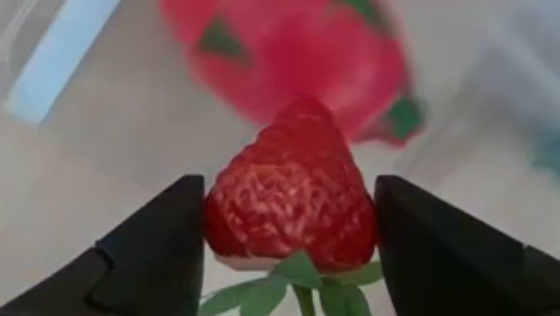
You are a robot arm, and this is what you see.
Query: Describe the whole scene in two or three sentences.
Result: A red strawberry with green leaves and a stem sits between two black gripper fingers in the foreground. Behind it, out of focus, is a pinkish-red rounded object with green patches on a pale surface. A light blue strip is visible at the upper left.
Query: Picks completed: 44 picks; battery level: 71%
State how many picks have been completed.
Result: 44 picks
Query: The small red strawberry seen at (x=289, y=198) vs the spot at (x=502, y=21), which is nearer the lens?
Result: Pretty sure it's the small red strawberry seen at (x=289, y=198).
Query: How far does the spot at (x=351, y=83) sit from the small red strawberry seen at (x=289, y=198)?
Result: That's roughly 3.2 cm.
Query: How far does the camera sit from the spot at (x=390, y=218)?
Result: 9.8 cm, roughly.
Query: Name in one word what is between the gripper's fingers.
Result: Strawberry
